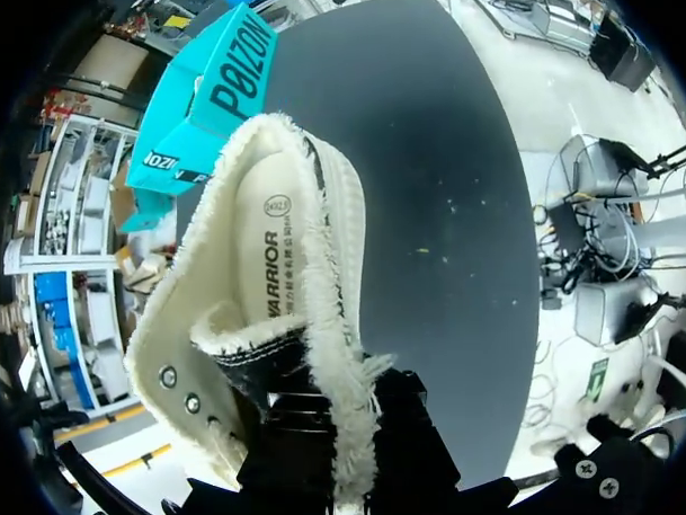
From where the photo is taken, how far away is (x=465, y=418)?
235 mm

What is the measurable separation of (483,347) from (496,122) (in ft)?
0.966

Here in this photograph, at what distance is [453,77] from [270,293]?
0.377 meters

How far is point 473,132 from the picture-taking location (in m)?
0.245

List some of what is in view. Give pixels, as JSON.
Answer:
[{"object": "shoe", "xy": [283, 272]}]

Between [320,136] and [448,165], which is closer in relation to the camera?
[448,165]

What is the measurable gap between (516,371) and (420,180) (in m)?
0.273

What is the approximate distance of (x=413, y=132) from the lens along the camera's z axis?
276 millimetres

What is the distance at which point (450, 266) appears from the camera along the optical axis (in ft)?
0.846

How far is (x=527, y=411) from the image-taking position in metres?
0.725

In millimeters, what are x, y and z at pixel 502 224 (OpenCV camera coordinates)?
(188, -41, 233)

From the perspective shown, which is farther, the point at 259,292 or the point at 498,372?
the point at 498,372

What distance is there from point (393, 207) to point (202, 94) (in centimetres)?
32.8

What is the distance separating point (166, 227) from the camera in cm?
134.5

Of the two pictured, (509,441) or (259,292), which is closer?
(259,292)

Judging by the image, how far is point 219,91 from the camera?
0.271 m

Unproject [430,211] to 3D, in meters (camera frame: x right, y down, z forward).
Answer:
(0.104, -0.056, 0.268)

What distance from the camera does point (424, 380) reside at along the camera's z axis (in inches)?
10.31
